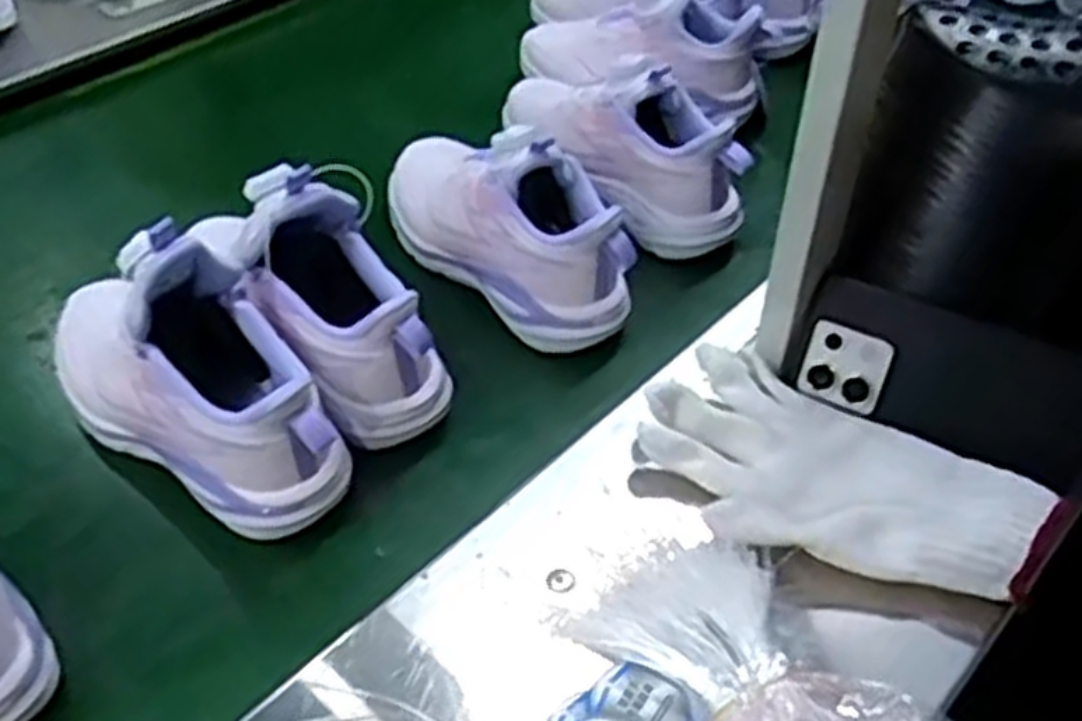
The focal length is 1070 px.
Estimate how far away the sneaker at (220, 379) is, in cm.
56.8
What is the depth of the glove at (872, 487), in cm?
56.7
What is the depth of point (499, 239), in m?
0.669
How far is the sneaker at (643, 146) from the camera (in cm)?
77.2
